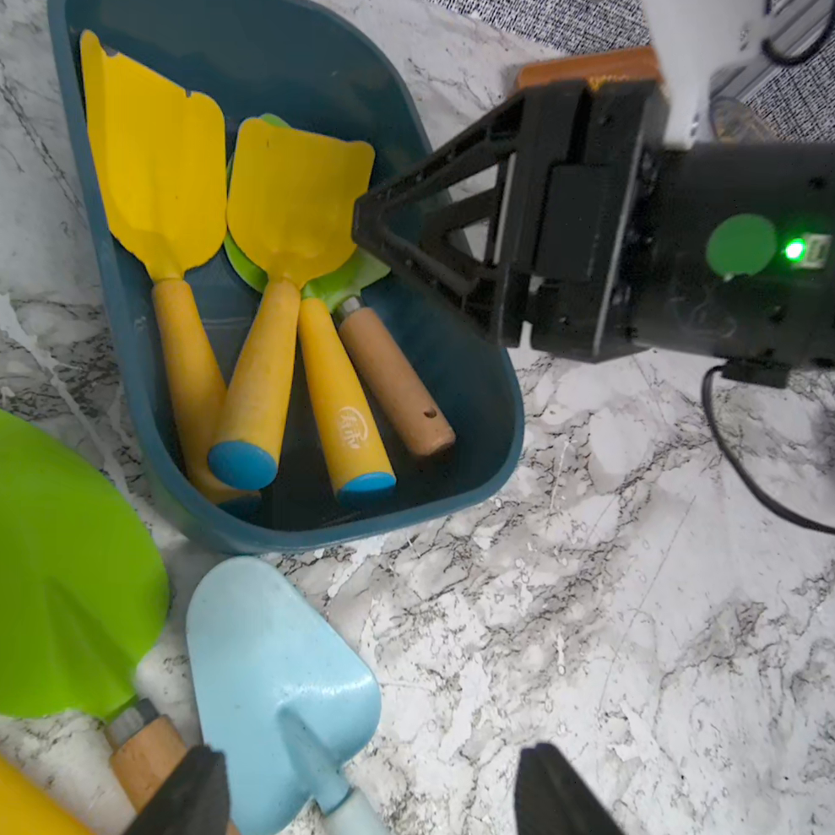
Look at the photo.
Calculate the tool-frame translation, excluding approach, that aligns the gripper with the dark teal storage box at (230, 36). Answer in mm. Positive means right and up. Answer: -60, 128
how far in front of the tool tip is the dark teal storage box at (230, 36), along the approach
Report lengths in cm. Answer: 24.6
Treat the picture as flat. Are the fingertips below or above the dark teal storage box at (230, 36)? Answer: Below
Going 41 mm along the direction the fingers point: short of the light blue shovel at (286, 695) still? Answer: Yes
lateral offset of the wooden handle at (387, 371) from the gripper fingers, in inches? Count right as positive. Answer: 0.4
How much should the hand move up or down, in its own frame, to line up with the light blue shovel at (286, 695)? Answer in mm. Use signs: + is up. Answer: -86
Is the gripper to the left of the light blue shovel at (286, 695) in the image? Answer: No
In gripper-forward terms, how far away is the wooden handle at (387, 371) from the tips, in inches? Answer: 7.1
